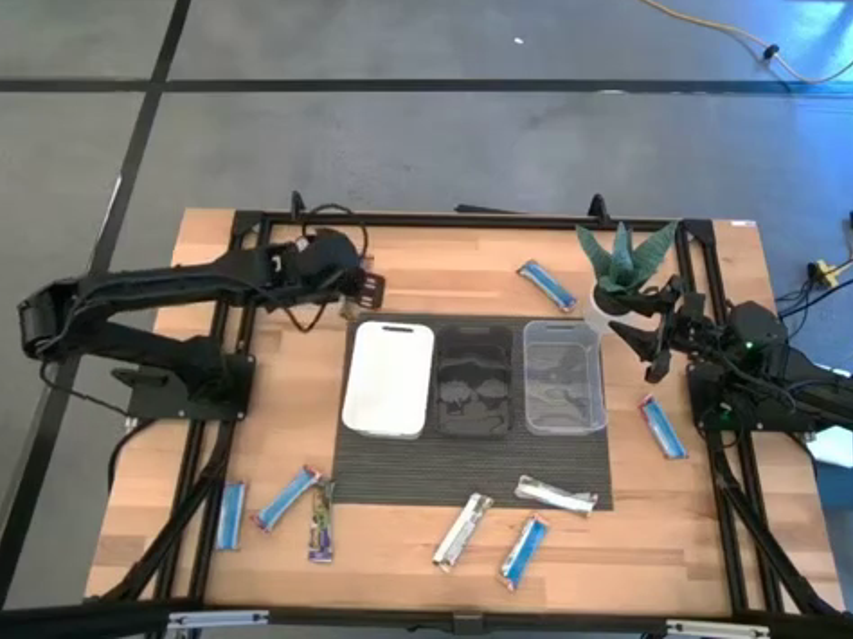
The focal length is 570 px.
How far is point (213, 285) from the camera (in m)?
0.735
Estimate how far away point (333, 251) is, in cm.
78.7
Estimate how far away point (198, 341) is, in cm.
91.2
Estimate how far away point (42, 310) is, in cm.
69.1
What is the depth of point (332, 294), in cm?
89.0
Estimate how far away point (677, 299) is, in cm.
92.5
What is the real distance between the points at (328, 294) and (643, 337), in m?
0.486
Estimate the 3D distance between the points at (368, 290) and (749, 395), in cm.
63.2
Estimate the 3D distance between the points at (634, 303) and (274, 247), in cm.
55.9
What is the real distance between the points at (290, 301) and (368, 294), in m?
0.124
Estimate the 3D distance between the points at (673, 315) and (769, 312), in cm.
13.9
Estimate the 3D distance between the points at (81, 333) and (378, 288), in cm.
38.9
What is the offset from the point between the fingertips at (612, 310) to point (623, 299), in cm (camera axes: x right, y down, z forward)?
2.0, -1.7, 0.8
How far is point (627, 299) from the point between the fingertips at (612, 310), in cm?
3.1
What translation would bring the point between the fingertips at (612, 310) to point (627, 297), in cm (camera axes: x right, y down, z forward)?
2.4, -2.0, 0.5
